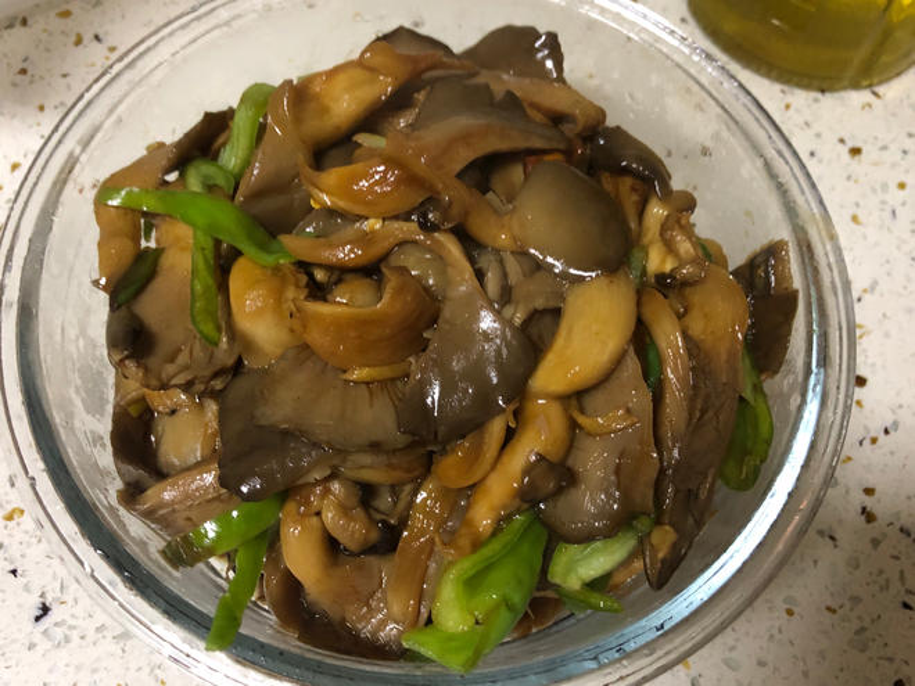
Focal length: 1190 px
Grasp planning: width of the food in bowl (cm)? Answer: 14.0
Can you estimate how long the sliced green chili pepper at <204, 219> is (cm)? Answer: 4.4
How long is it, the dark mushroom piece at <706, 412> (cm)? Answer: 6.9
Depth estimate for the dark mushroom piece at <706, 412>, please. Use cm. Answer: 25.3
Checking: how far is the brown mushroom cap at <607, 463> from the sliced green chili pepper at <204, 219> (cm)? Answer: 10.0
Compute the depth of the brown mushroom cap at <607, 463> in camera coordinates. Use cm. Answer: 24.8
